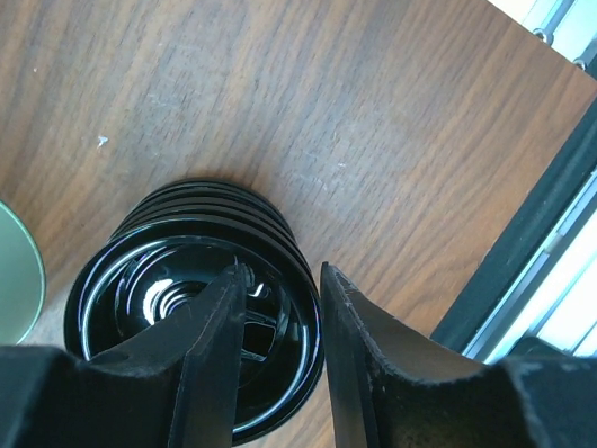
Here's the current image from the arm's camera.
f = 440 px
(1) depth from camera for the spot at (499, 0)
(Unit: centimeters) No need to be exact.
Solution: Looks like 23 centimeters.
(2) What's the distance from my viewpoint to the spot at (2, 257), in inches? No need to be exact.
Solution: Maybe 9 inches.
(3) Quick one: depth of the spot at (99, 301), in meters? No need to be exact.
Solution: Roughly 0.15 meters from the viewpoint.
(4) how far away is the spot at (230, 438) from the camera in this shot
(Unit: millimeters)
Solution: Close to 116 millimeters.
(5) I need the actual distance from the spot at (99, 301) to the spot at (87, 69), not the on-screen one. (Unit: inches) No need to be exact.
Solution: I'd say 5 inches.
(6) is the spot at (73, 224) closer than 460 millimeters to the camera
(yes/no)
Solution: Yes.
